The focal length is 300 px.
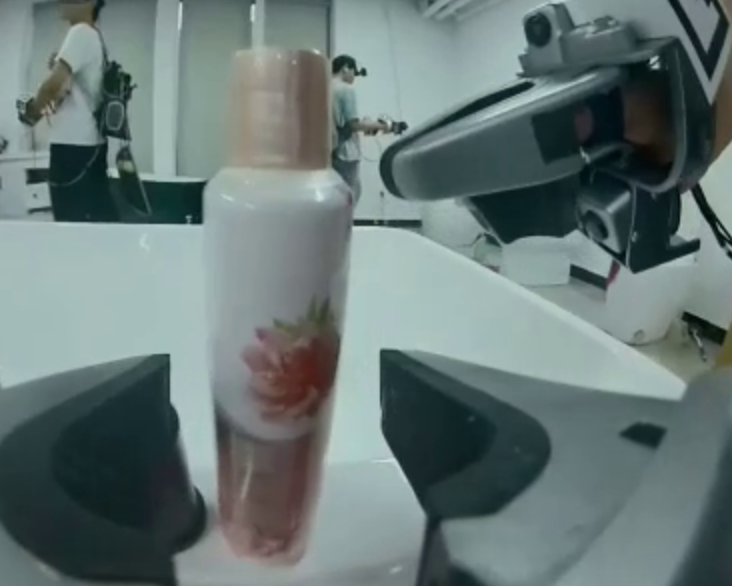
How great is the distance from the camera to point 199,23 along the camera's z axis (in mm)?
2005

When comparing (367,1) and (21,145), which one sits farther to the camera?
(367,1)

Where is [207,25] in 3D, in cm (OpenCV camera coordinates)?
(-157.7, -282.8, 205.4)

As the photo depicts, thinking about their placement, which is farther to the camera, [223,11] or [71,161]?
[223,11]

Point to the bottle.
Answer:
(281, 337)

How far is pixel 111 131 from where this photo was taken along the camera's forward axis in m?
0.935

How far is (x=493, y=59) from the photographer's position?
3.022 m

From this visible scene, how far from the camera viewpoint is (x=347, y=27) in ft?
8.584

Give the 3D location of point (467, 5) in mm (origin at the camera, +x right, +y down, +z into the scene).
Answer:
(1526, -3373, 2708)

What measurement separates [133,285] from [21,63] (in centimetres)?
372.6

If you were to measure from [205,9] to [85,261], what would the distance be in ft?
11.225

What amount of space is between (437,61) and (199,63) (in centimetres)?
306.3

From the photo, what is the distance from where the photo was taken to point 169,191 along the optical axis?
2.048 meters

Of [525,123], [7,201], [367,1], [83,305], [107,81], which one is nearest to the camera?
[525,123]

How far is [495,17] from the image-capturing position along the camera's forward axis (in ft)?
8.870

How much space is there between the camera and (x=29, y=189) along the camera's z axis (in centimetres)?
157.2

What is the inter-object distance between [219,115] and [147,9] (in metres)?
1.510

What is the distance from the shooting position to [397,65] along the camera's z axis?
10.130ft
